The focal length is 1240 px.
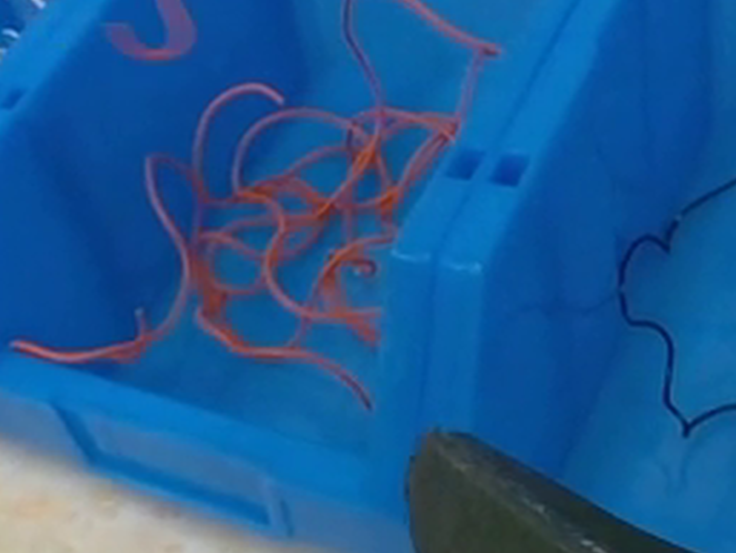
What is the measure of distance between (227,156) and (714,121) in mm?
165

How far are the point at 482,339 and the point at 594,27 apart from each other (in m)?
0.092

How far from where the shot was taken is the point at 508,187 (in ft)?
0.977

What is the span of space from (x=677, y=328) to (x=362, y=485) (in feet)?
0.424

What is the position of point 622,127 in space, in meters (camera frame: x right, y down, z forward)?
(0.065, -0.040, 0.353)

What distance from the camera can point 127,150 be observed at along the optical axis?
1.337 ft

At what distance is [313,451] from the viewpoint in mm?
326

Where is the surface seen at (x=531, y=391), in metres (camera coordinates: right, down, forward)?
(0.038, 0.029, 0.325)

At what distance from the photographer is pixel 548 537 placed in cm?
11.3

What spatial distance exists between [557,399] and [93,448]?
0.133 m

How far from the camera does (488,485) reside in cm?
12.9

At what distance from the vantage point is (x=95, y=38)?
38.4 centimetres

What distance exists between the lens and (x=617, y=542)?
11.2 cm

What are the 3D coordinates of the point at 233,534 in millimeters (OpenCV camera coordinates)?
(-42, 78, 377)

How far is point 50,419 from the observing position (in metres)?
0.357

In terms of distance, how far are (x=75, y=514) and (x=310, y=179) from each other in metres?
0.156

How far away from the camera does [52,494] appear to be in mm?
398

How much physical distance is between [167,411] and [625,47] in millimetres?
155
